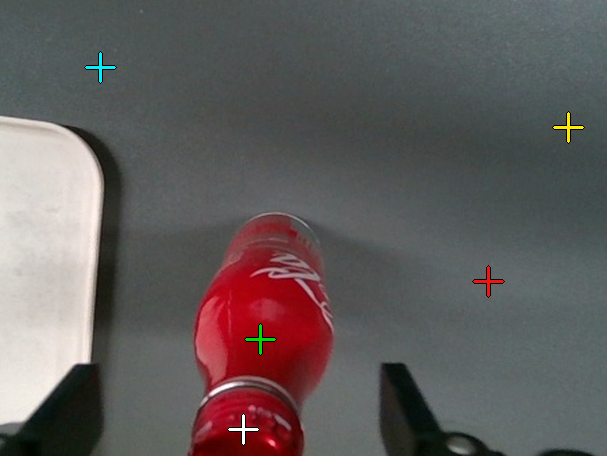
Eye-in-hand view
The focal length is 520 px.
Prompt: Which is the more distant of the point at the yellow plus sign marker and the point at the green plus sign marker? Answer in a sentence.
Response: Of the point at the yellow plus sign marker and the point at the green plus sign marker, the one with the larger depth is the point at the yellow plus sign marker.

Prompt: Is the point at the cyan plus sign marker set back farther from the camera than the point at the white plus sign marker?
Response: yes

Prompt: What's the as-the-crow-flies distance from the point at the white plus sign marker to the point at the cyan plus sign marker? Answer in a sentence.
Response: distance from the point at the white plus sign marker to the point at the cyan plus sign marker is roughly 0.221 m

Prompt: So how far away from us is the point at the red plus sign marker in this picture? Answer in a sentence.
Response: From the viewpoint of this photo, the point at the red plus sign marker is 0.302 m away.

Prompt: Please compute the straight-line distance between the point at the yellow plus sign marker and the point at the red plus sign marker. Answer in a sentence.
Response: The distance separating the point at the yellow plus sign marker and the point at the red plus sign marker is roughly 0.094 m.

